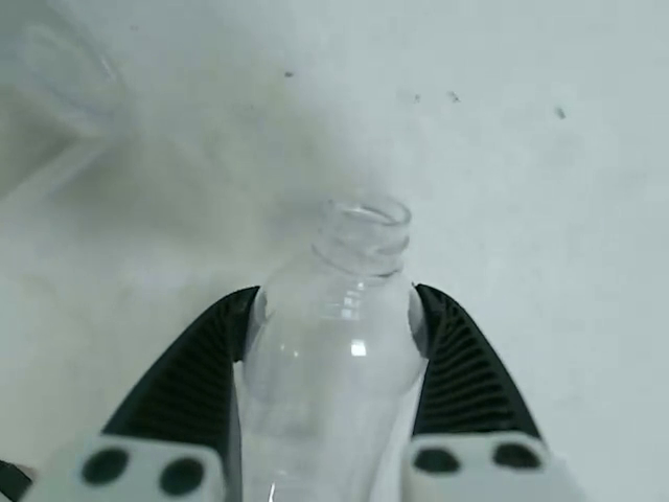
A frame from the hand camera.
1. Quick one: depth of pixel 107,73?
~118mm
2. Quick one: depth of pixel 528,146?
~127mm
3. Quick one: depth of pixel 249,104?
~121mm
4. Quick one: depth of pixel 463,486?
~72mm
5. Quick one: depth of pixel 64,195?
~132mm
6. Quick one: depth of pixel 92,137?
~125mm
7. Please estimate how far pixel 249,104 lies from pixel 107,73.
~35mm
